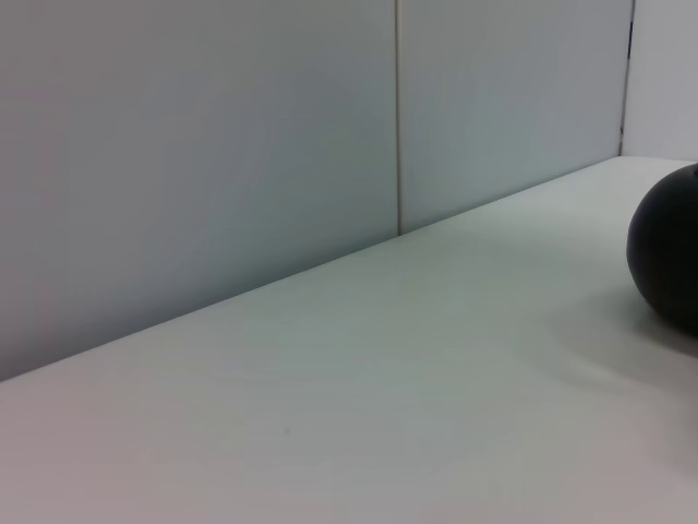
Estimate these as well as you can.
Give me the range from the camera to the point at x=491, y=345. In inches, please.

14.9 inches.

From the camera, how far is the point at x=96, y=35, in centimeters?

37.5 centimeters.

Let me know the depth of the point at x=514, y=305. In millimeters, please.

429 millimeters.

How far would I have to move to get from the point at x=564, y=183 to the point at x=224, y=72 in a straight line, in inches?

16.9 inches.

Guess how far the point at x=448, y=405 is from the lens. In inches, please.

12.7 inches.

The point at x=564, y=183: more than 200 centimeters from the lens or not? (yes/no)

No.

